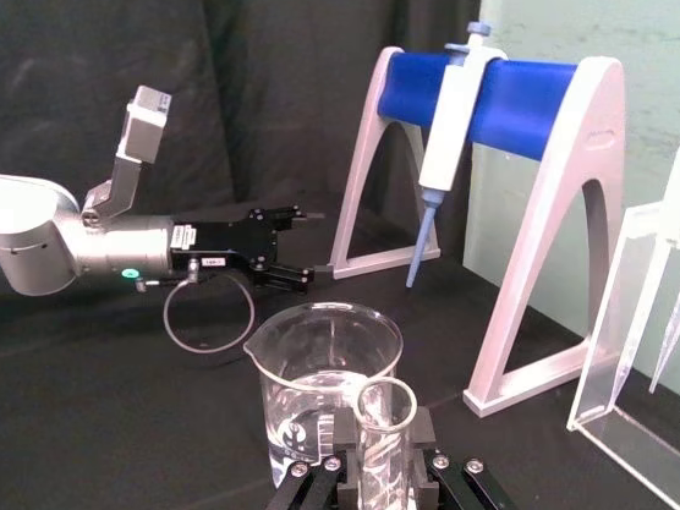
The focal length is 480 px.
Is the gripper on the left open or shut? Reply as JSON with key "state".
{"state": "open"}
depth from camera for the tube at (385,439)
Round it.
About 5in
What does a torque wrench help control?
How tightly a fastener is turned.
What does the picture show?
A robot gripper holds a clear glass tube by a glass beaker of clear liquid, with another robot arm, a pipette on a stand and a clear rack on a black surface.
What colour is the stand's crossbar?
Bright blue.
